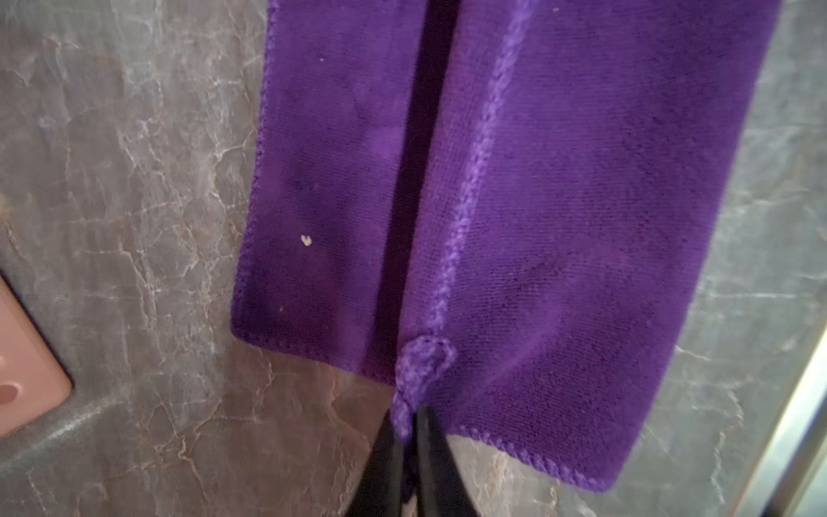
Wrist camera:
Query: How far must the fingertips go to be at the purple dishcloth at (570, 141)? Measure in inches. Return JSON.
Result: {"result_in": 3.9}
